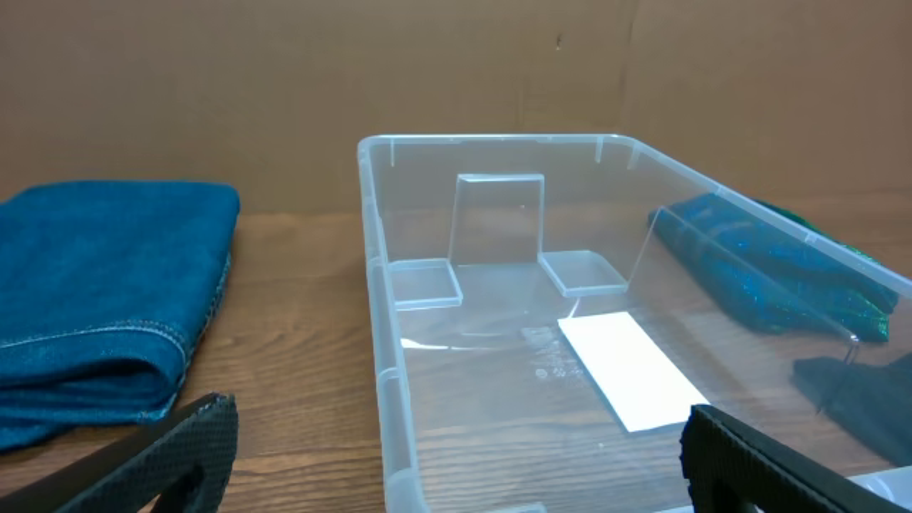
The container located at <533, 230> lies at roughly 19 inches from the camera.
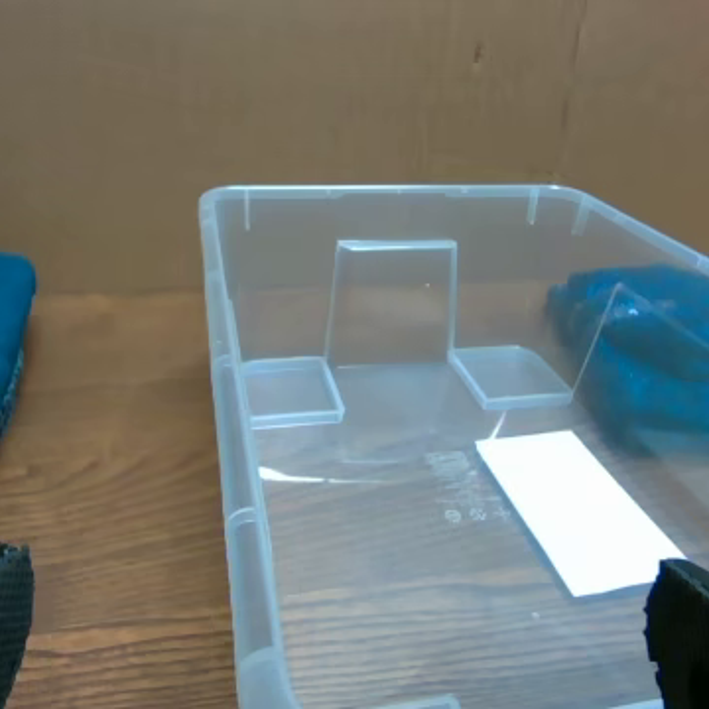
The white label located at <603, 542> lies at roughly 13 inches from the camera.
